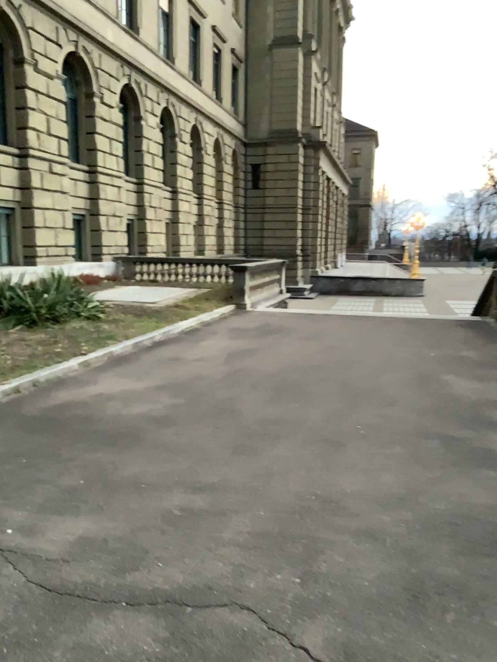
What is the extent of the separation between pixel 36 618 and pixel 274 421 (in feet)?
9.41

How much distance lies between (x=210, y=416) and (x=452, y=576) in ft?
8.65

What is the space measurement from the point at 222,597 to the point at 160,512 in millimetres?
827

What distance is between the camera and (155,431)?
4.46 m

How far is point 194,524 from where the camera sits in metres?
3.04

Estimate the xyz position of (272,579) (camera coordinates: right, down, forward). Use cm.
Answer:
(11, 120, 259)

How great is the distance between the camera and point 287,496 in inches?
136

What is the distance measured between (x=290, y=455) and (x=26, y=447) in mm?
1957

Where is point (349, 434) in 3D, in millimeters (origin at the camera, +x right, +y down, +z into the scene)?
(857, 931, 4629)

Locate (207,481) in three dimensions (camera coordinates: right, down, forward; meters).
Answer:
(-0.26, 1.03, 3.61)

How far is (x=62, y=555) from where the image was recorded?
270cm

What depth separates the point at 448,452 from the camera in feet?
14.0

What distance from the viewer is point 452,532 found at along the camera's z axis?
3.09m

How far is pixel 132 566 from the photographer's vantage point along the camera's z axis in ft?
8.66

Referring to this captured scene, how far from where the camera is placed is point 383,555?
2.83 metres

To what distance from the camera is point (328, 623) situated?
2311 mm
